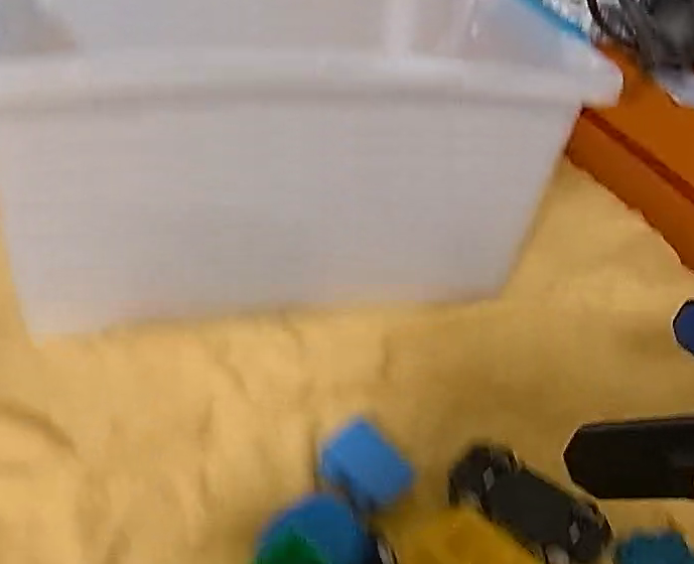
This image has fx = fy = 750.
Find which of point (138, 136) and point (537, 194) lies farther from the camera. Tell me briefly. Point (537, 194), I'd say.
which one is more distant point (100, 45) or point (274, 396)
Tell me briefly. point (100, 45)
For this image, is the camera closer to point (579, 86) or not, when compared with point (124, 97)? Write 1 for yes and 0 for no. 0
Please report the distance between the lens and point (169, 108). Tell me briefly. The depth is 26.4 cm.
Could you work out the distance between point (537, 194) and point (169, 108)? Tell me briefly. Around 17.6 cm.
